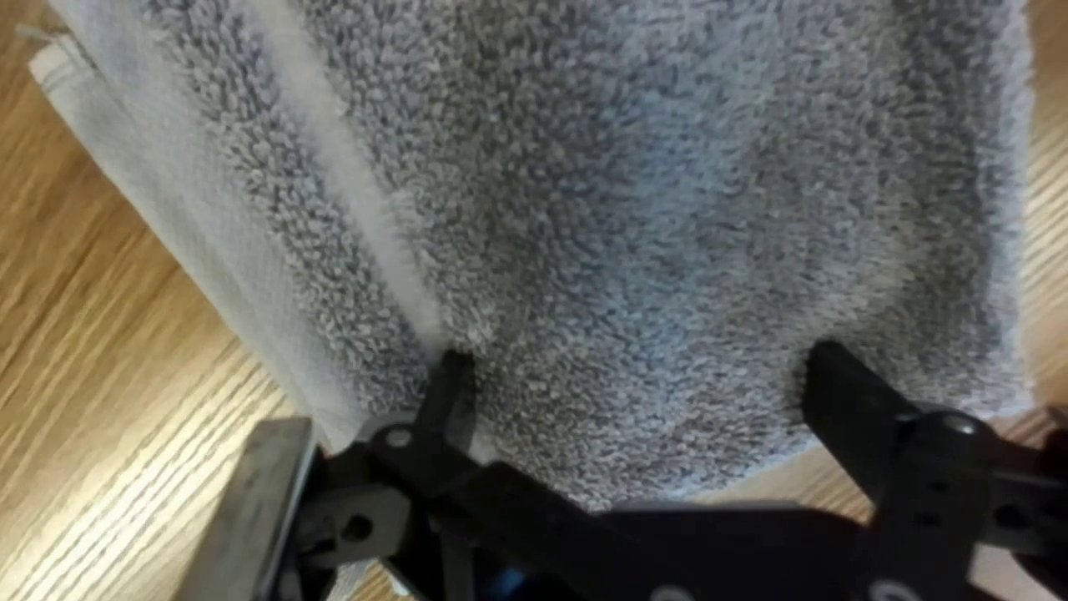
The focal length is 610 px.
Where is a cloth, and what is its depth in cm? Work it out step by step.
Pixel: (633, 192)
Edges: (173, 253), (1021, 253)
Size in pixels = 1021 - 173 = 848 px
Physical size ≈ 20.1 cm
Distance from the camera = focal length · physical size / size in pixels = 610 · 20.1 / 848 = 14.5 cm
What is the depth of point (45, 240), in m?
0.15
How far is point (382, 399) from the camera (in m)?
0.16
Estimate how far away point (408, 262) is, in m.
0.15
